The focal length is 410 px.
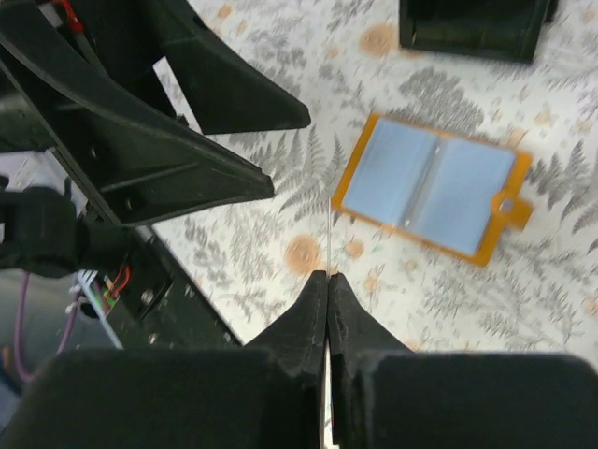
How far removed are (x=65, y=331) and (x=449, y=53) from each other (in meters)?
0.563

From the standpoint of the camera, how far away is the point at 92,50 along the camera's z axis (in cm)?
19.4

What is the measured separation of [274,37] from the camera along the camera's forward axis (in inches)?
19.36

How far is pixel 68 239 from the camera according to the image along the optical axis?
0.443 meters

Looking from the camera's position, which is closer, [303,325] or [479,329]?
[303,325]

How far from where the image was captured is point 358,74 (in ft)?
1.393

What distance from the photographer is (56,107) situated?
17.4cm

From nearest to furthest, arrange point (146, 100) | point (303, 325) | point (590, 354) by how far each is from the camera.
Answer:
point (303, 325) → point (146, 100) → point (590, 354)

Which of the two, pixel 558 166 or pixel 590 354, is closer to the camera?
pixel 590 354

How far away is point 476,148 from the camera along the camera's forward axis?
13.27 inches

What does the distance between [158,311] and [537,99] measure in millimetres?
459

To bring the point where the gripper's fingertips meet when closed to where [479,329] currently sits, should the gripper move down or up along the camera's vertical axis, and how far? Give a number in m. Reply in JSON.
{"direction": "down", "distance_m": 0.067}

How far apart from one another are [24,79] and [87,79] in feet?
0.072

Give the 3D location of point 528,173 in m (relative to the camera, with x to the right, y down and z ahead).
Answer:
(0.194, -0.043, 0.326)

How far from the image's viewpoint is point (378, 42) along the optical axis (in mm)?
420

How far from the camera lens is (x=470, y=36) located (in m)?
0.333

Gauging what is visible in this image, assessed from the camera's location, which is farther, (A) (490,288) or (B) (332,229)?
(B) (332,229)

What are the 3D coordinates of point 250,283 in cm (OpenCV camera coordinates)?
(-5.1, 6.4, 44.1)

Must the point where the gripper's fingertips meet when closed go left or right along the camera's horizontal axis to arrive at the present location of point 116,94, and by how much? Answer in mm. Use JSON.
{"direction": "left", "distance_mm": 86}

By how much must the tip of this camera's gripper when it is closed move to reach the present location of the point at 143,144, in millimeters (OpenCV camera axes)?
(-81, -56, 38)

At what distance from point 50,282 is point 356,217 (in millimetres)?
473

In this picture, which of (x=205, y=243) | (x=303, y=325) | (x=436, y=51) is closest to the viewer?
(x=303, y=325)

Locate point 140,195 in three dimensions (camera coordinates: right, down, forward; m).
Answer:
(-0.079, -0.014, 0.209)

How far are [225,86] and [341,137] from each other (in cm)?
20.2

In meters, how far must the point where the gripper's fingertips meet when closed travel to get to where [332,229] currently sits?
0.258

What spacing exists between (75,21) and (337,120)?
0.277 metres

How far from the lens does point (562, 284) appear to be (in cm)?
29.9
